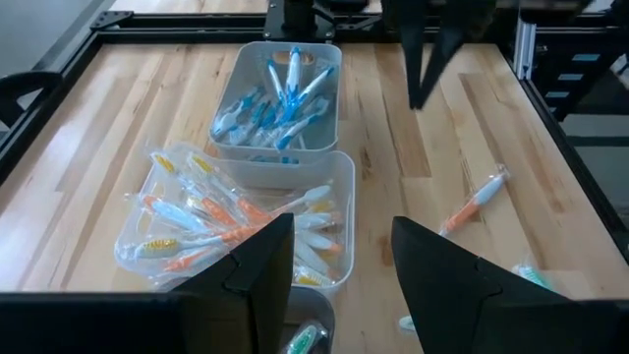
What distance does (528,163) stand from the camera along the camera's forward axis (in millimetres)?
417

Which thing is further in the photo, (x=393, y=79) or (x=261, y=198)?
(x=393, y=79)

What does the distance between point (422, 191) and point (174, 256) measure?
0.284 m

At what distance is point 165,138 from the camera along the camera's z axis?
1.469 feet

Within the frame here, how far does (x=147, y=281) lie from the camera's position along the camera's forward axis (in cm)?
32.5

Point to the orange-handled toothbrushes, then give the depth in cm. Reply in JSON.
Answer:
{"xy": [205, 221], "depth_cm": 29.1}

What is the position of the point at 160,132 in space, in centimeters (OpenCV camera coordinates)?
(-22.4, -6.8, 45.4)

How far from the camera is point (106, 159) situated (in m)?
0.424

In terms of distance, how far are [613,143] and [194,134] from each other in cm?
203.9

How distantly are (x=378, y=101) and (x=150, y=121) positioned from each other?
0.344 m

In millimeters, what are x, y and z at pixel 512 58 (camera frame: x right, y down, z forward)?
(339, -210, 546)

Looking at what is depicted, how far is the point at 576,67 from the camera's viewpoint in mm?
609

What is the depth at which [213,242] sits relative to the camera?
0.889 feet

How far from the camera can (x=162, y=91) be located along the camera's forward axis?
50.8cm

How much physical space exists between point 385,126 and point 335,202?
170 millimetres

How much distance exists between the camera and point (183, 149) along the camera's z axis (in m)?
0.318

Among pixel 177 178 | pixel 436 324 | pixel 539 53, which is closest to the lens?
pixel 436 324

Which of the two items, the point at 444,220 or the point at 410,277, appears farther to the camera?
the point at 444,220
